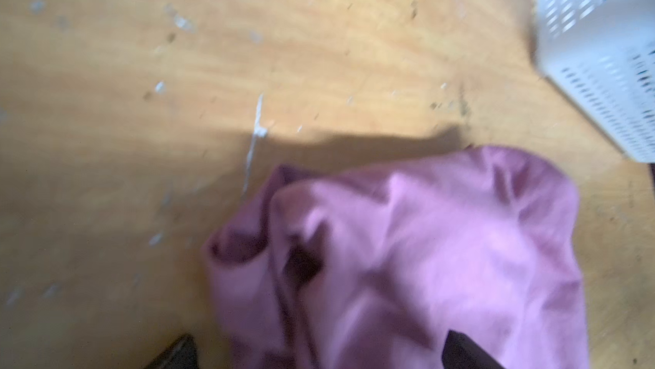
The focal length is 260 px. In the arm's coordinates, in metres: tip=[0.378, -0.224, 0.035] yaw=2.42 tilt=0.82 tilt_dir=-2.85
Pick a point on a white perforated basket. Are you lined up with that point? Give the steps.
White perforated basket: at (606, 9)
Going straight down, the gripper lands at: (288, 327)
Error right in the picture ≈ 0.253 m
Error up in the picture ≈ 0.216 m
Picture right, in the arm's axes = (cos(yaw), sin(yaw)) = (cos(2.42), sin(2.42)) = (-0.751, 0.661)
Picture up, in the arm's axes = (-sin(yaw), cos(yaw)) = (-0.661, -0.751)
Move = error right × picture right + error up × picture up = 0.253 × (-0.751, 0.661) + 0.216 × (-0.661, -0.751) = (-0.333, 0.005) m
Goal = tip + move = (0.378, -0.224) + (-0.333, 0.005) = (0.045, -0.219) m
Distance to move = √((-0.333)² + 0.005²) = 0.333 m
Lined up (within 0.02 m)? 0.333 ≥ 0.02, so no
